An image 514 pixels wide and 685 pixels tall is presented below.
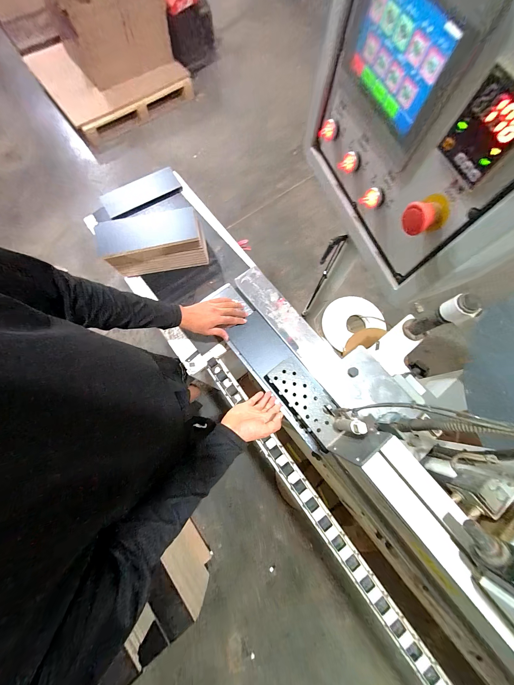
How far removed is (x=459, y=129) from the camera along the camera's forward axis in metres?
0.240

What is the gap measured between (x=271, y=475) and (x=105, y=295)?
1265 millimetres

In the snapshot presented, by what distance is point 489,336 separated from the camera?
0.782 meters

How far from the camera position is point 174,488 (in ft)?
1.429

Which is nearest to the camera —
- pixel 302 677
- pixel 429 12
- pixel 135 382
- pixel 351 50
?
pixel 429 12

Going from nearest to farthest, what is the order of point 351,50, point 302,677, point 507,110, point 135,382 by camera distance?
point 507,110
point 351,50
point 135,382
point 302,677

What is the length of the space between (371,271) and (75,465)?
78.29 inches

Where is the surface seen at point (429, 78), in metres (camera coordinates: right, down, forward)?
(0.185, -0.284, 0.252)

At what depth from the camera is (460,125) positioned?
0.237m

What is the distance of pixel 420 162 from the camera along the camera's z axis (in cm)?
29.0

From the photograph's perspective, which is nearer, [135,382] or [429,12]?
[429,12]

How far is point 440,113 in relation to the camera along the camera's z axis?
0.251 meters

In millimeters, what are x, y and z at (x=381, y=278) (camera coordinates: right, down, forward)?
(942, -480, 1773)

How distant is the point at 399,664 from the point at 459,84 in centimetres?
220.1

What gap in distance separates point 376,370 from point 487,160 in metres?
0.510

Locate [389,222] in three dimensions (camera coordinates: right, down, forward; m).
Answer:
(0.212, -0.192, 0.375)

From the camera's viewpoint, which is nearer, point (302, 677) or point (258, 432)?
point (258, 432)

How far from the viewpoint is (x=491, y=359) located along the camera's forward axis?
0.767 m

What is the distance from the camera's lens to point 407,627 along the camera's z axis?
0.545m

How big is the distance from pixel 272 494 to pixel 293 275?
144.6 centimetres

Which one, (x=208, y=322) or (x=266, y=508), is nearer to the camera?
(x=208, y=322)

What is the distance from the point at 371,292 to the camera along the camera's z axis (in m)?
1.831

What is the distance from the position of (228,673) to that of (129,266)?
1.833 m
